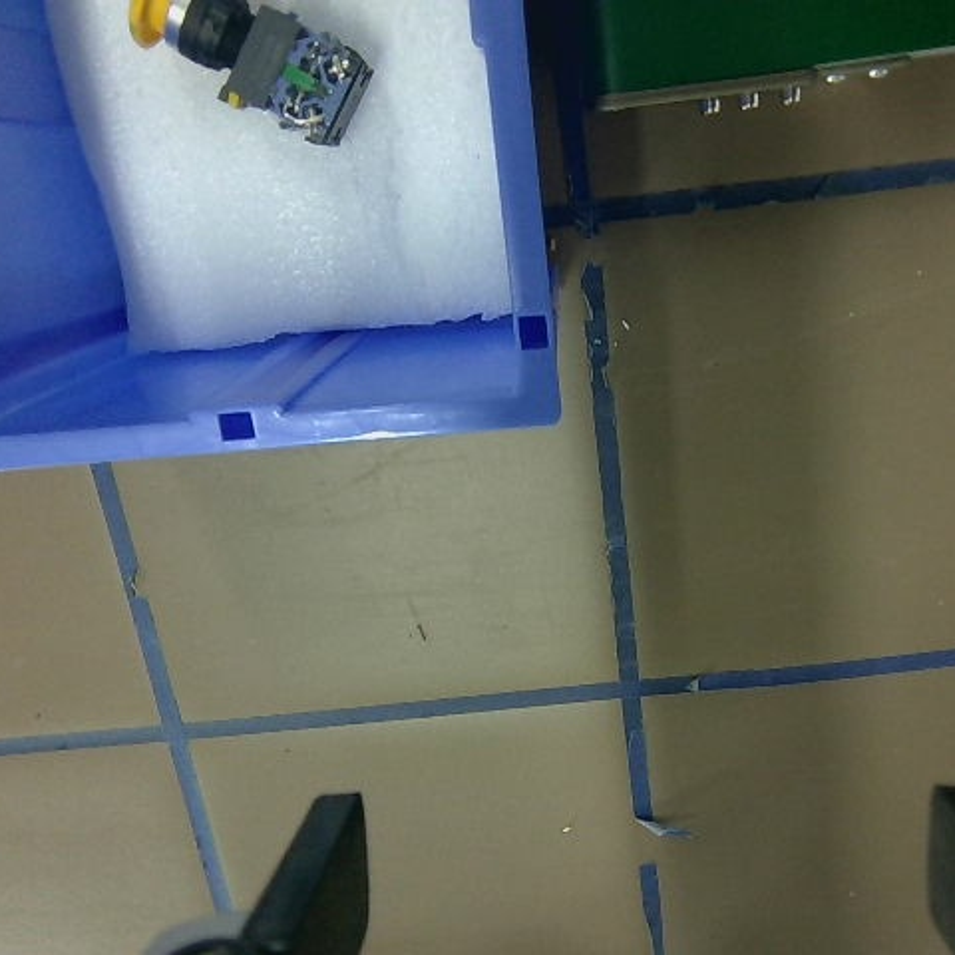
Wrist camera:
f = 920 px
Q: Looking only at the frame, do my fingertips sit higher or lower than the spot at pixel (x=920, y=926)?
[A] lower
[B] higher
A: B
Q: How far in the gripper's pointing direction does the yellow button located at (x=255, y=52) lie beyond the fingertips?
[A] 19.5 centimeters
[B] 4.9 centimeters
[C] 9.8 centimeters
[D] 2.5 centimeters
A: A
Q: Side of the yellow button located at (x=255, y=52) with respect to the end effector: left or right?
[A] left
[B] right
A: A
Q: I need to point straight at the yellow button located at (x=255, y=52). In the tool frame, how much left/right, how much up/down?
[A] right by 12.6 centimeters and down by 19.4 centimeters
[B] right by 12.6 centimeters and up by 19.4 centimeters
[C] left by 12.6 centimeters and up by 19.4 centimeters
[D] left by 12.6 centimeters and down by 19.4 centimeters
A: C
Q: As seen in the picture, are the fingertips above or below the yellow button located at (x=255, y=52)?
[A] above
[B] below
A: B
